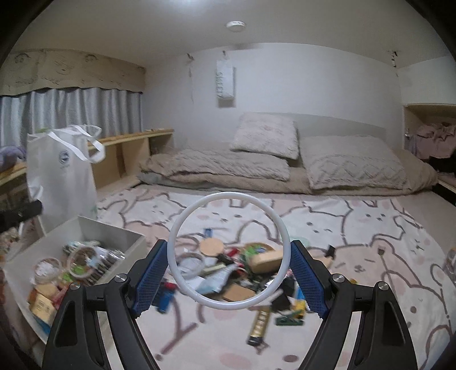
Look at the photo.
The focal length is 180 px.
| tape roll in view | yes |
